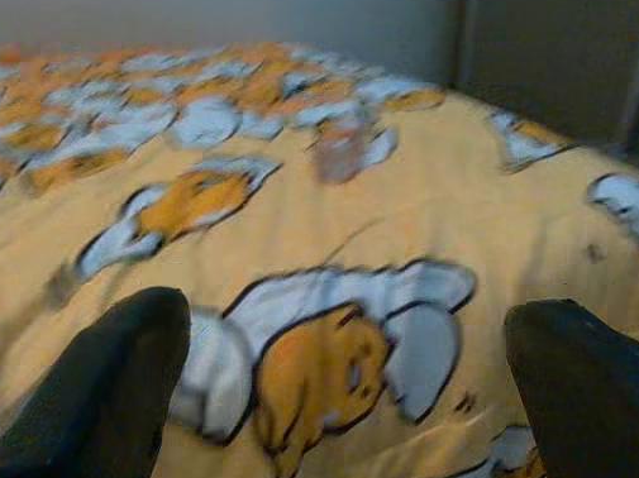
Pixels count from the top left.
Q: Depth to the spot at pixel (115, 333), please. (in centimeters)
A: I'd say 7.7 centimeters.
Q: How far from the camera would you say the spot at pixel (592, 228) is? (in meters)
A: 0.528 meters, roughly.
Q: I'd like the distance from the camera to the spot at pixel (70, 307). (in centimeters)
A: About 38.7 centimeters.
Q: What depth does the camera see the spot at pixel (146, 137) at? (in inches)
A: About 28.4 inches.
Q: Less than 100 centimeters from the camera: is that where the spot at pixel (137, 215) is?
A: Yes.
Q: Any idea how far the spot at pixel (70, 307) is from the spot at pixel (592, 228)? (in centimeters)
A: roughly 49.3 centimeters
